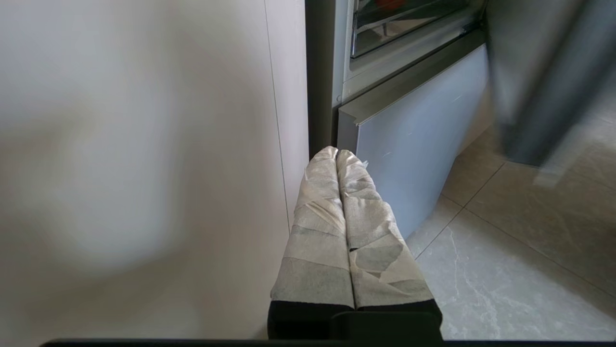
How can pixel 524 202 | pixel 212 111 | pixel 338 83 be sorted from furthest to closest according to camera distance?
pixel 524 202, pixel 338 83, pixel 212 111

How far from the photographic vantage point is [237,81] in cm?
40.4

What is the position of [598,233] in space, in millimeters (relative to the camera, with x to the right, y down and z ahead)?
(1211, 233, 1305)

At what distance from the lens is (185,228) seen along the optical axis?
18.82 inches

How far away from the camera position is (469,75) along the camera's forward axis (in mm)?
775

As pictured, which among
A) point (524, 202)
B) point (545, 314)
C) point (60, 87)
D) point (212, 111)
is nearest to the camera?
point (60, 87)

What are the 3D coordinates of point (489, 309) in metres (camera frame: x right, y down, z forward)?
(0.637, 0.466, 1.101)

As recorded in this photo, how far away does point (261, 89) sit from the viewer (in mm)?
440

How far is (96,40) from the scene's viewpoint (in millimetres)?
274

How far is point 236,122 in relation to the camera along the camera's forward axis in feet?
1.441

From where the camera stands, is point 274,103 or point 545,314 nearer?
point 274,103

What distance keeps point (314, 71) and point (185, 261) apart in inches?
14.95

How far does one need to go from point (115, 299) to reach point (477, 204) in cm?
142.1

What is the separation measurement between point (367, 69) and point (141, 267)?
1.625 ft

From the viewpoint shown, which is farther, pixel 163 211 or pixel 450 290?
pixel 450 290

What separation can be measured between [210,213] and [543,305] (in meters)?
1.225

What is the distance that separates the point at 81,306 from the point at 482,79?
3.333 ft

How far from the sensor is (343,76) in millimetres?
531

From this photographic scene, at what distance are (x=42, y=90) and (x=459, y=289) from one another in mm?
1279

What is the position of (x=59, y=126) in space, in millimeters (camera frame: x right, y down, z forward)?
(-233, -47, 290)

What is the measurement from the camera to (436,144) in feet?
2.835

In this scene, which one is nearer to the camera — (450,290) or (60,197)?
(60,197)

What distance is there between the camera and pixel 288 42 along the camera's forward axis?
43.0cm
